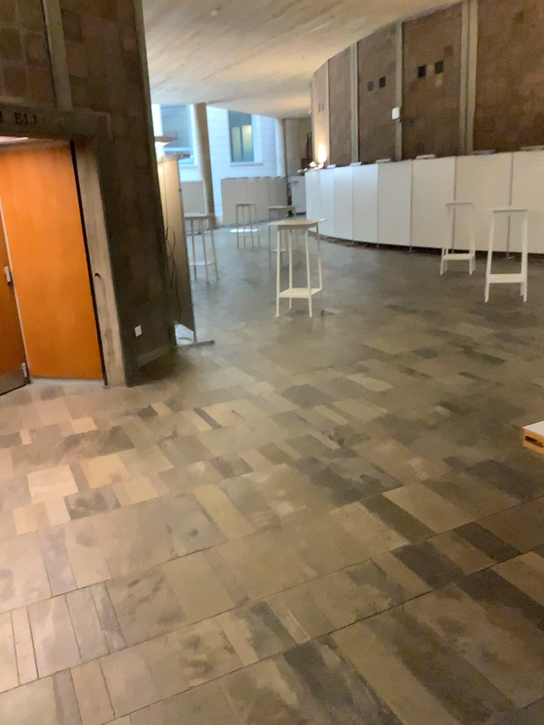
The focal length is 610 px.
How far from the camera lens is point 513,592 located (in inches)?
96.3

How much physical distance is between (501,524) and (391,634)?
37.5 inches

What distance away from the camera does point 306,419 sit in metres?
4.33

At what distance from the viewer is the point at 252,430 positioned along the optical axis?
4.19 meters

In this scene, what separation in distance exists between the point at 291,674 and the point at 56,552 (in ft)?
4.44

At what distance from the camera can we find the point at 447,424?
4090mm

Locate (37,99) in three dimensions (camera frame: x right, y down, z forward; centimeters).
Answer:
(-173, -189, 448)

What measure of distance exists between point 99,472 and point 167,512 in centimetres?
72

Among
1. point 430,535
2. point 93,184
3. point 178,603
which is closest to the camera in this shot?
point 178,603

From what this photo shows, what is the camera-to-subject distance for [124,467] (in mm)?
3742

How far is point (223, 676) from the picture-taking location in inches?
83.0

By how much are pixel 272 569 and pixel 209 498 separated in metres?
0.74

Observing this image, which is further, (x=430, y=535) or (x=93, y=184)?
(x=93, y=184)

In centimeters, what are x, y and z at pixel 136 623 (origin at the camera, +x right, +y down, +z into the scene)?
(-53, 106, 239)

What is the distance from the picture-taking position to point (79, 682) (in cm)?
212

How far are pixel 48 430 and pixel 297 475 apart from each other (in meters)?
2.01

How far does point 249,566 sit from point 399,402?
2.20m

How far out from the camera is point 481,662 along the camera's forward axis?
2.10m

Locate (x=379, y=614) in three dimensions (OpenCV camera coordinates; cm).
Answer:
(42, 101, 236)

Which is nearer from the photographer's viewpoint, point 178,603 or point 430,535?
point 178,603

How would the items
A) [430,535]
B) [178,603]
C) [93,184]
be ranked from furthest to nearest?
1. [93,184]
2. [430,535]
3. [178,603]

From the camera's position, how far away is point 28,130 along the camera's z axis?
164 inches
